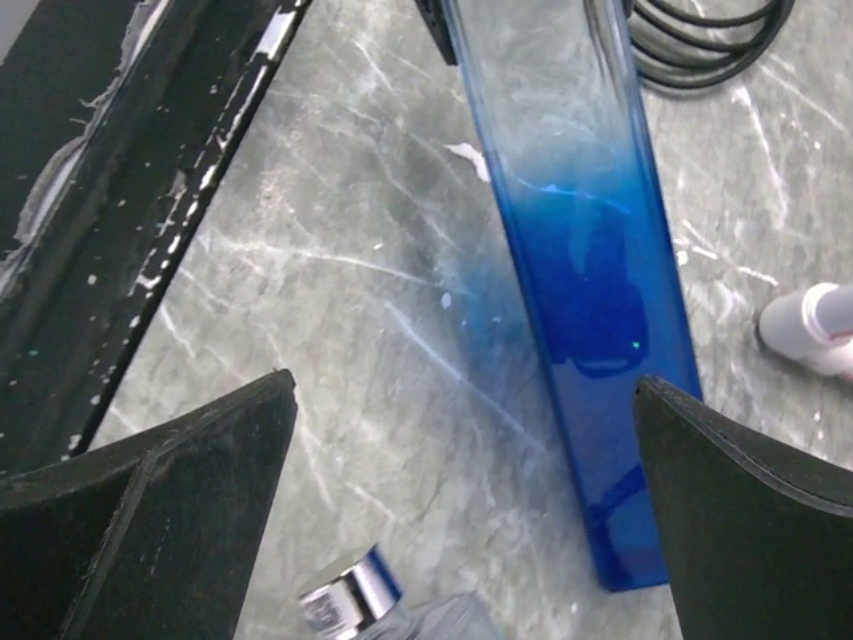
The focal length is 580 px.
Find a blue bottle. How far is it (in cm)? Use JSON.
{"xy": [543, 50], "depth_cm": 20.3}
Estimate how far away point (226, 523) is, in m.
0.112
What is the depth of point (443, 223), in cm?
32.1
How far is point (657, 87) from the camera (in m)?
0.359
